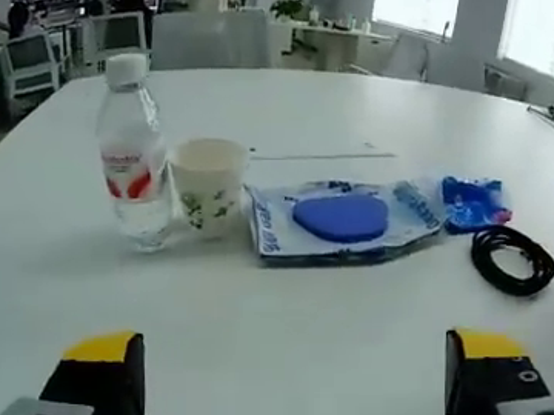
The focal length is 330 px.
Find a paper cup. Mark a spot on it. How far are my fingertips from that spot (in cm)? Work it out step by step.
Where the fingertips would meet: at (288, 318), depth ≈ 12.4 cm
Paper cup: at (208, 166), depth ≈ 28.7 cm
Forward = object depth - fingertip depth = 28.7 - 12.4 = 16.3 cm
Right of the fingertips ≈ -7.5 cm
Down from the fingertips ≈ -7.4 cm
Total distance = sqrt(forward^2 + right^2 + down^2) = sqrt(16.3^2 + (-7.5)^2 + (-7.4)^2) = 19.4 cm
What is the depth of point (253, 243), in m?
0.315
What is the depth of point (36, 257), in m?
0.249
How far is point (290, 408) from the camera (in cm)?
18.1
